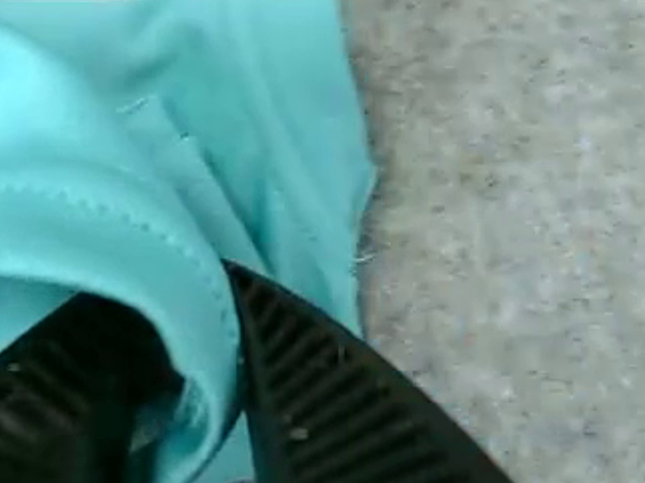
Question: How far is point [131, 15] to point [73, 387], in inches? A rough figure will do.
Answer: Approximately 5in

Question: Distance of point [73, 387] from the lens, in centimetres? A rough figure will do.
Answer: Approximately 10cm

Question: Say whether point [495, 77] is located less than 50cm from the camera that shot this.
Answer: Yes

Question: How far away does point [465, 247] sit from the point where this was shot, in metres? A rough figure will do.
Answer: Approximately 0.25m

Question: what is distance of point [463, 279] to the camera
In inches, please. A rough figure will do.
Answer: Approximately 10in

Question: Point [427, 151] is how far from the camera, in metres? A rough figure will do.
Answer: Approximately 0.25m

